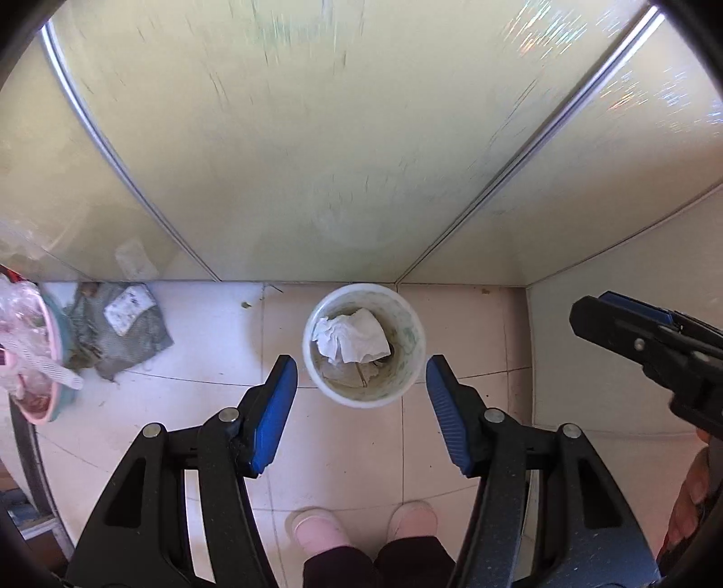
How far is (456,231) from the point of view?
35.6 centimetres

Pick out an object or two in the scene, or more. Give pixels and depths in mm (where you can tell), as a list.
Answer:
- crumpled white tissue [353, 334]
- tiled floor [217, 325]: 499 mm
- pink basin [55, 341]
- grey mailing bag [122, 329]
- glass doors [316, 135]
- white bin [418, 358]

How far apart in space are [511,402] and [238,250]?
642mm

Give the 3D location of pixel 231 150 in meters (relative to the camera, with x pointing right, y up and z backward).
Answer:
(-0.114, 0.122, -0.200)

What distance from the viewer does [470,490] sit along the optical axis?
0.500 metres

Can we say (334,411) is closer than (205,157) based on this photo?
No

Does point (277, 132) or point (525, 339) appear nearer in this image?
point (277, 132)

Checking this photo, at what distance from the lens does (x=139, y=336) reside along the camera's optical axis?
434mm

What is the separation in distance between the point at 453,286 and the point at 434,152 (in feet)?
1.272

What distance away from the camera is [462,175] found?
24.8 cm

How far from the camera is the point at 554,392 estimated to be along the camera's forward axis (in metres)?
0.466

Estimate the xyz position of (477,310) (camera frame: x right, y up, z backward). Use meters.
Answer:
(0.250, -0.041, -0.567)

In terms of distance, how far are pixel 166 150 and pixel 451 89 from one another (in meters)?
0.238

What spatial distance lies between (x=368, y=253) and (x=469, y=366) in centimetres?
31.9

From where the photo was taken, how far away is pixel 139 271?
40.5cm

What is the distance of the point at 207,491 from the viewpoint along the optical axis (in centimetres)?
3.9

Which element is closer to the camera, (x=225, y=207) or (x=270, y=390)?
(x=270, y=390)

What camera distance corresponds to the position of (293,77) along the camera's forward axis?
0.452ft
